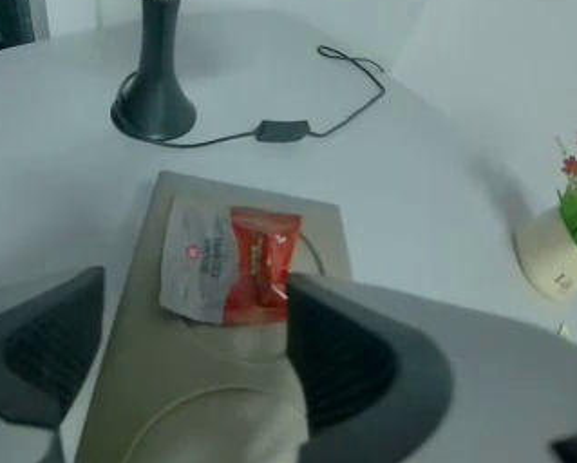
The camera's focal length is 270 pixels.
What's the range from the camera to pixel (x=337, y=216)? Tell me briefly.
Maybe 18.4 centimeters.
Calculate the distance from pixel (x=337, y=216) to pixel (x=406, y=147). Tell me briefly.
Roughly 29.1 centimeters in a straight line.
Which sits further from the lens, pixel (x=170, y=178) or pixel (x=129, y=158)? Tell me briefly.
Farther: pixel (x=129, y=158)
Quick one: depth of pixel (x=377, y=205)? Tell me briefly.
Its depth is about 31.5 centimeters.
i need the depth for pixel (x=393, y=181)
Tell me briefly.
Somewhere near 35.0 centimeters.
